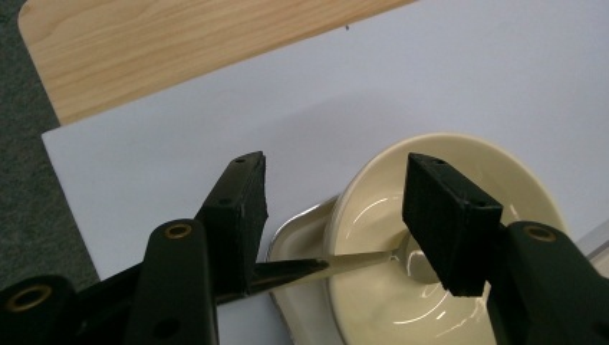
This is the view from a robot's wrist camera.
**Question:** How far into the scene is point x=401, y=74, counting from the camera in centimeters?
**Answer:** 22.7

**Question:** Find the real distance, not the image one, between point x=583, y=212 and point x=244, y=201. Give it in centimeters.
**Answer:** 28.1

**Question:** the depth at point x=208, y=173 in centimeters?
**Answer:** 18.8

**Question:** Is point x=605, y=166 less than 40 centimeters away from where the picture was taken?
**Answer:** Yep

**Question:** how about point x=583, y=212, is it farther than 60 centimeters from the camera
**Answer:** Nope

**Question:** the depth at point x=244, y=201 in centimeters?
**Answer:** 7.9

